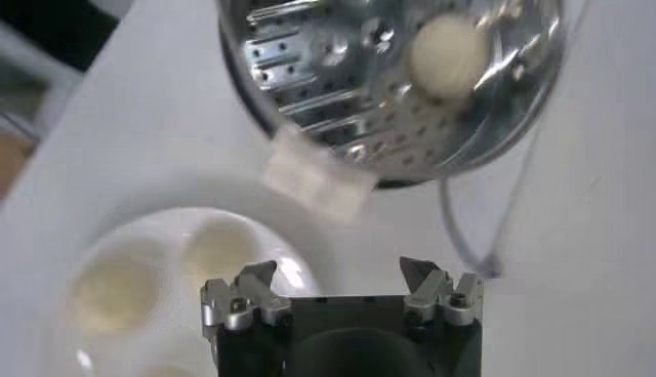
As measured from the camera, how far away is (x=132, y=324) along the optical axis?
392mm

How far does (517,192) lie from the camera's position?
51.8 cm

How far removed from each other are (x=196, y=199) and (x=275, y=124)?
189mm

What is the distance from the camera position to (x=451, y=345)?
0.132m

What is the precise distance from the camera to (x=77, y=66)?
0.837 m

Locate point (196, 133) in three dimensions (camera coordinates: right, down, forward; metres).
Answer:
(-0.170, -0.077, 0.426)

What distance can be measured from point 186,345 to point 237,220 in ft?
0.535

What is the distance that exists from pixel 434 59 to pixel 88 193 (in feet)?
1.340

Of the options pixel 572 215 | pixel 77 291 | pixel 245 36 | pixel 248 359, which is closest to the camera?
pixel 248 359

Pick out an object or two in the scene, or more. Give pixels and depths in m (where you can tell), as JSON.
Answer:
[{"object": "steamer", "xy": [338, 83], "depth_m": 0.318}, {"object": "cable", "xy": [448, 217]}]

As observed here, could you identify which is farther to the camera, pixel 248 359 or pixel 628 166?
pixel 628 166

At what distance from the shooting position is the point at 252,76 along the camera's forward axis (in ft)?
0.964

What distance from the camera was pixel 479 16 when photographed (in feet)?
1.143

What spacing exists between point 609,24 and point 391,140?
1.826 ft

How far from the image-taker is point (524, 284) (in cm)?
50.8

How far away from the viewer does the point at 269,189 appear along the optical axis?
441 millimetres

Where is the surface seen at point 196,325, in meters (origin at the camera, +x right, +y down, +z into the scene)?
(-0.163, 0.159, 0.407)

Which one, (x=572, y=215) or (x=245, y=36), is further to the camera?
(x=572, y=215)
